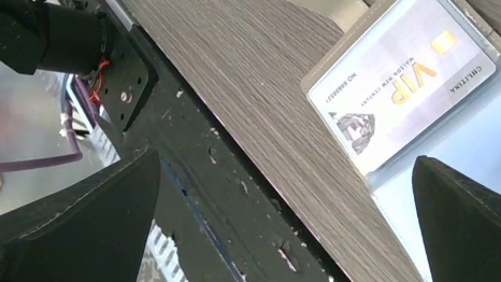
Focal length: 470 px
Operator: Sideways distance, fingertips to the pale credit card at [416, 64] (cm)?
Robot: The horizontal offset in the image from the tool tip to the pale credit card at [416, 64] is 6.7 cm right.
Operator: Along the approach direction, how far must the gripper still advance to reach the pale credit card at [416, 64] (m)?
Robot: For the fingertips to be even with the pale credit card at [416, 64], the arm must advance 0.089 m.
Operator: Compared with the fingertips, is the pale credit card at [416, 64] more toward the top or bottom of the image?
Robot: The pale credit card at [416, 64] is nearer the top of the image than the fingertips.
